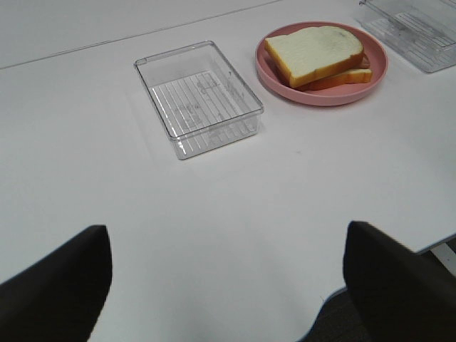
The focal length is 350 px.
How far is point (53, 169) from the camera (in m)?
0.474
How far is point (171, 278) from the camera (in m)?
0.369
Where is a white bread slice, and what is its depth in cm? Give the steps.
Position in the image: (311, 53)
Opposite edges: (277, 64), (355, 37)
Apparent size = √((355 − 277)² + (64 − 37)²) = 83 px
Real size ≈ 13.4 cm
Distance from the camera = focal length × real size ÷ apparent size = 350 × 13.4 ÷ 83 = 56.5 cm
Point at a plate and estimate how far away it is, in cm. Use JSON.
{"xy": [343, 94], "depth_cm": 54.7}
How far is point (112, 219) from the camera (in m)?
0.419
